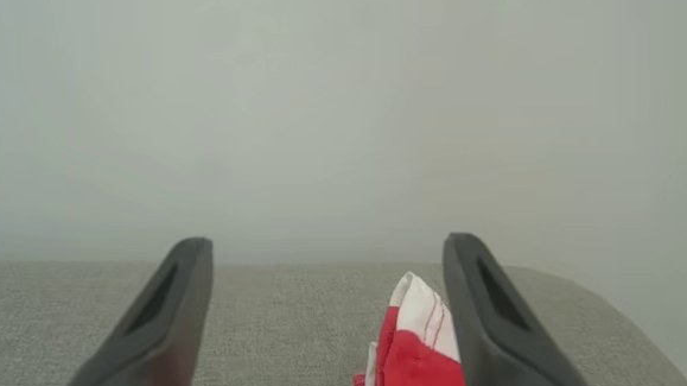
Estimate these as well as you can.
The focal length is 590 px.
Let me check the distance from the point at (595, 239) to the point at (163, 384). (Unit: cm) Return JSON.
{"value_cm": 56.3}
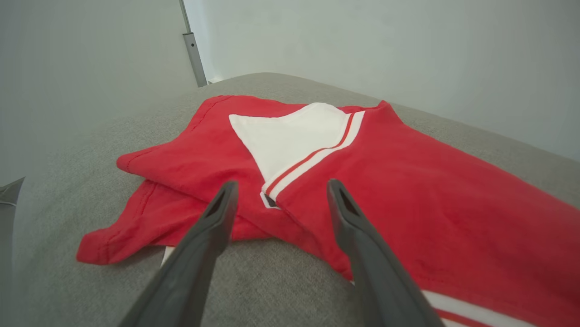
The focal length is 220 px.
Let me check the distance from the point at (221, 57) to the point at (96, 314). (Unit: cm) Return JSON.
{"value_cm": 92.4}
